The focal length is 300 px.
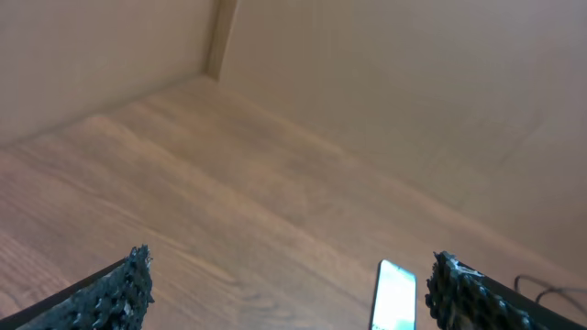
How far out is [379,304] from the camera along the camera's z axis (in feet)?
1.68

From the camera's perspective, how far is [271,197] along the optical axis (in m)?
0.63

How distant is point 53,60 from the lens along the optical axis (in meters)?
0.53

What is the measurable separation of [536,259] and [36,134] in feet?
3.92

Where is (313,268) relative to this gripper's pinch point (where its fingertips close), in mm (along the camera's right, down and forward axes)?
(34, 149, 435)

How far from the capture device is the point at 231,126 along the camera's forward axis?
0.78 metres

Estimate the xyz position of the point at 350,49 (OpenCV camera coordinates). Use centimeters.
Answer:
(14.5, -29.9, 76.3)

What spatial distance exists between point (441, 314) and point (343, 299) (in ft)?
1.47

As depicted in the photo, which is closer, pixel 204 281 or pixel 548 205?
pixel 204 281

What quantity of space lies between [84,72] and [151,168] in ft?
0.78

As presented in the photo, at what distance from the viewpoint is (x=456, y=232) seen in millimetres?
761

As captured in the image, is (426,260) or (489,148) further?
(489,148)

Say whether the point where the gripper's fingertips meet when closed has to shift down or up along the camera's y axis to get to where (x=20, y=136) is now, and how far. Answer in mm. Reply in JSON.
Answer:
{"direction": "up", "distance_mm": 87}

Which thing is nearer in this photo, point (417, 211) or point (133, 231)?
point (133, 231)

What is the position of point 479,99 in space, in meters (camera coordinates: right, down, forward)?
(0.443, -0.158, 0.709)

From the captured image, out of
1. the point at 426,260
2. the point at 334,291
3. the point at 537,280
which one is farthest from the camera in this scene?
the point at 537,280

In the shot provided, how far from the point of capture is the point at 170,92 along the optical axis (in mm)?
805

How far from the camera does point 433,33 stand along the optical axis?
683mm

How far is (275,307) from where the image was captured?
0.45m

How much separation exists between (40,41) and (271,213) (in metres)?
0.49

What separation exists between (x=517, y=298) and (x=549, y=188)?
895mm

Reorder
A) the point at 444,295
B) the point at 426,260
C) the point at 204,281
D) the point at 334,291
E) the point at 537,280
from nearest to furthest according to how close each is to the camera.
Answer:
1. the point at 444,295
2. the point at 204,281
3. the point at 334,291
4. the point at 426,260
5. the point at 537,280

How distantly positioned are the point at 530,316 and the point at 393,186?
2.615ft

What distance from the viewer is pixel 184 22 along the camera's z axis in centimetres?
76.5

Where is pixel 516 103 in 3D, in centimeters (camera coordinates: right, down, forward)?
(51.6, -14.5, 68.5)

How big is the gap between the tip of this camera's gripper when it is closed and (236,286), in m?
0.40

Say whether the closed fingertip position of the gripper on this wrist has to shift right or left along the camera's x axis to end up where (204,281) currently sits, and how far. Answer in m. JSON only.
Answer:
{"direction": "left", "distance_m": 0.134}
